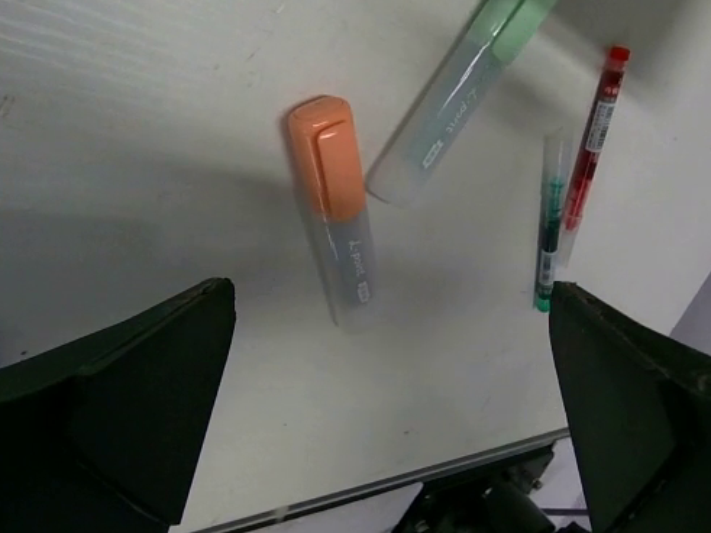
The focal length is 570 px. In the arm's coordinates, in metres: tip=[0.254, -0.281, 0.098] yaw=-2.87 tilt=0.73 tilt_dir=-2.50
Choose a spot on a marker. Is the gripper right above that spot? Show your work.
Marker: pixel (322, 128)
Where the gripper would land: (245, 167)
Error right in the image: about 0.025 m
Error up in the image: about 0.012 m
Image right, in the arm's axes = (cos(yaw), sin(yaw)) = (cos(-2.87), sin(-2.87)) = (-0.963, -0.268)
Image up, in the arm's axes = (-sin(yaw), cos(yaw)) = (0.268, -0.963)
Move = error right * image right + error up * image up = 0.025 * (-0.963, -0.268) + 0.012 * (0.268, -0.963) = (-0.021, -0.018) m
New position = tip + move = (0.254, -0.281) + (-0.021, -0.018) = (0.233, -0.299) m
Distance to move = sqrt((-0.021)^2 + (-0.018)^2) = 0.028 m
Lined up (within 0.02 m)? 0.028 >= 0.02, so no
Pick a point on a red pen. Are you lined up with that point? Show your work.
Red pen: pixel (611, 78)
Where the gripper would land: (245, 167)
Error right in the image: about 0.204 m
Error up in the image: about -0.016 m (measured parallel to the ground, though from here the point appears above the landing spot)
Image right, in the arm's axes = (cos(yaw), sin(yaw)) = (cos(-2.87), sin(-2.87)) = (-0.963, -0.268)
Image up, in the arm's axes = (-sin(yaw), cos(yaw)) = (0.268, -0.963)
Move = error right * image right + error up * image up = 0.204 * (-0.963, -0.268) + (-0.016) * (0.268, -0.963) = (-0.201, -0.039) m
New position = tip + move = (0.254, -0.281) + (-0.201, -0.039) = (0.053, -0.320) m
Distance to move = sqrt((-0.201)^2 + (-0.039)^2) = 0.205 m
Lined up (within 0.02 m)? 0.205 >= 0.02, so no
